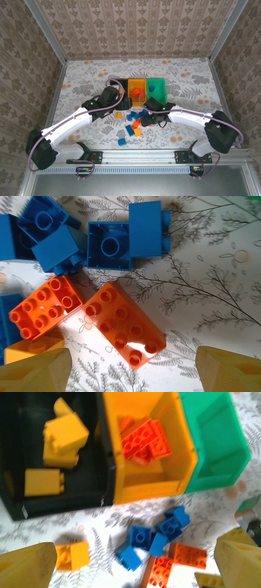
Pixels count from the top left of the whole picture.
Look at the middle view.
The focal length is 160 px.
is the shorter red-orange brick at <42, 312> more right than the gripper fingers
no
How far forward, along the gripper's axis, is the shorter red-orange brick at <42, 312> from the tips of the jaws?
approx. 0.041 m
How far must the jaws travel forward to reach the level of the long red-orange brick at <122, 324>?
approx. 0.025 m
